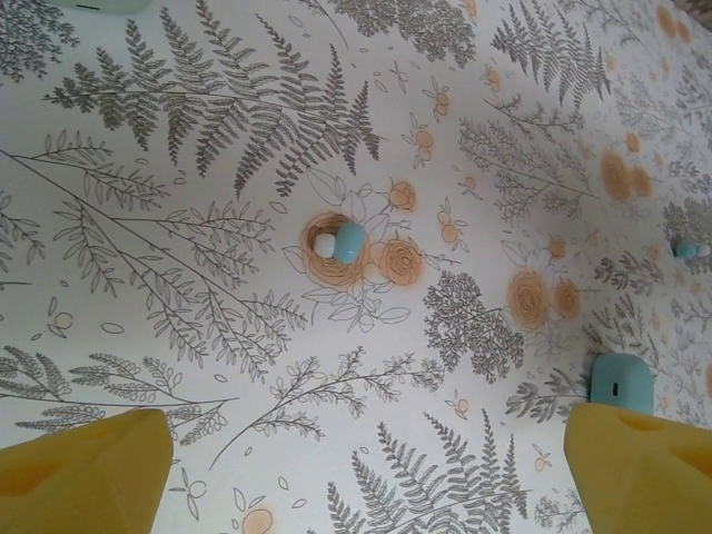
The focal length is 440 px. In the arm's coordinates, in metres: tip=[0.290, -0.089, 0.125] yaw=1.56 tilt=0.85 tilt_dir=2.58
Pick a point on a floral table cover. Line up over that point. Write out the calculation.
Floral table cover: at (200, 335)
Where the gripper would land: (234, 402)
Error right in the picture ≈ -0.016 m
Error up in the picture ≈ 0.028 m
Picture right, in the arm's axes = (cos(yaw), sin(yaw)) = (cos(1.56), sin(1.56)) = (0.011, 1.000)
Picture up, in the arm's axes = (-sin(yaw), cos(yaw)) = (-1.000, 0.011)
Move = error right × picture right + error up × picture up = -0.016 × (0.011, 1.000) + 0.028 × (-1.000, 0.011) = (-0.028, -0.016) m
Target = tip + move = (0.290, -0.089) + (-0.028, -0.016) = (0.262, -0.105) m
Distance to move = √((-0.028)² + (-0.016)²) = 0.032 m
Lined up before moving (within 0.02 m)? 0.032 ≥ 0.02, so no
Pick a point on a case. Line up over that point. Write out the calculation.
Case: at (621, 381)
Where the gripper would land: (234, 402)
Error right in the picture ≈ 0.253 m
Error up in the picture ≈ 0.004 m
Picture right, in the arm's axes = (cos(yaw), sin(yaw)) = (cos(1.56), sin(1.56)) = (0.011, 1.000)
Picture up, in the arm's axes = (-sin(yaw), cos(yaw)) = (-1.000, 0.011)
Move = error right × picture right + error up × picture up = 0.253 × (0.011, 1.000) + 0.004 × (-1.000, 0.011) = (-0.001, 0.253) m
Target = tip + move = (0.290, -0.089) + (-0.001, 0.253) = (0.289, 0.164) m
Distance to move = √((-0.001)² + 0.253²) = 0.253 m
Lined up before moving (within 0.02 m)? 0.253 ≥ 0.02, so no
